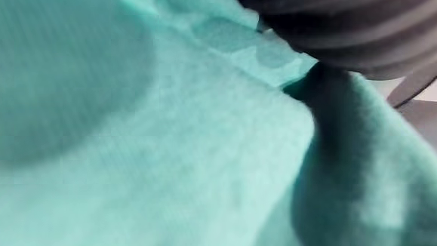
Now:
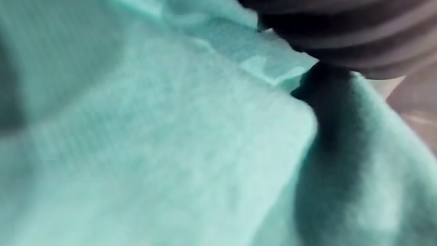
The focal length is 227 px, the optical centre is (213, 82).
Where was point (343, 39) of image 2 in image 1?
on the gripper
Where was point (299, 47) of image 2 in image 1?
on the gripper
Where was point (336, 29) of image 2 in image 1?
on the gripper
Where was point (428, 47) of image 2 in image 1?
on the gripper
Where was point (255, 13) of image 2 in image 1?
on the gripper
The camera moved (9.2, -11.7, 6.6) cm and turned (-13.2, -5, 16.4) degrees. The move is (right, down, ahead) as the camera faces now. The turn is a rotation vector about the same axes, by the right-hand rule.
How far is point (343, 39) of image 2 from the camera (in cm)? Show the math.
Match in image 1: it moves with the camera, so can't triangulate
Depth: about 6.4 cm
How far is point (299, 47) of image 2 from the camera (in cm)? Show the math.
Match in image 1: it moves with the camera, so can't triangulate
Depth: about 7.4 cm
